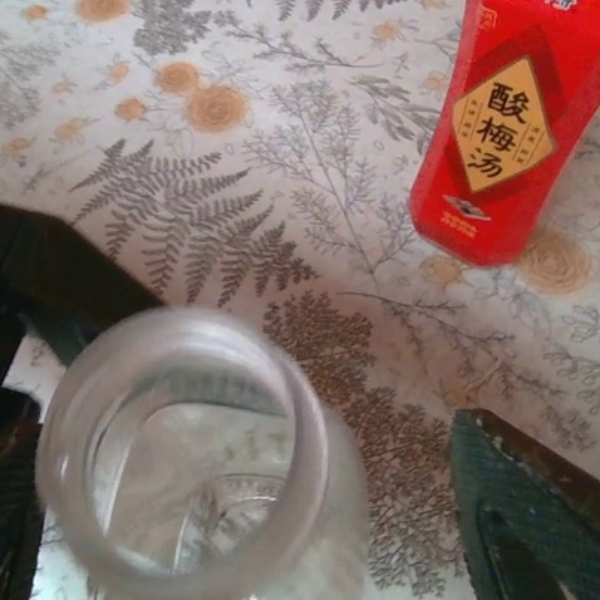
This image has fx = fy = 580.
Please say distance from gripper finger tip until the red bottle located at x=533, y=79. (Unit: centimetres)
16.7 centimetres.
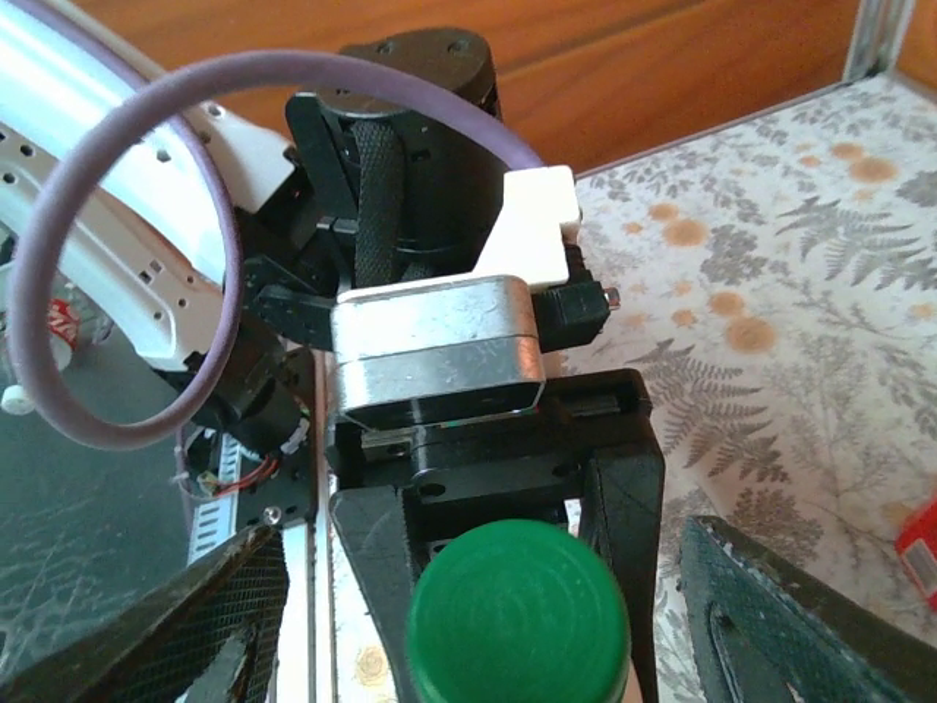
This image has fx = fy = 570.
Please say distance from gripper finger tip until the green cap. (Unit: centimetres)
1.3 centimetres.
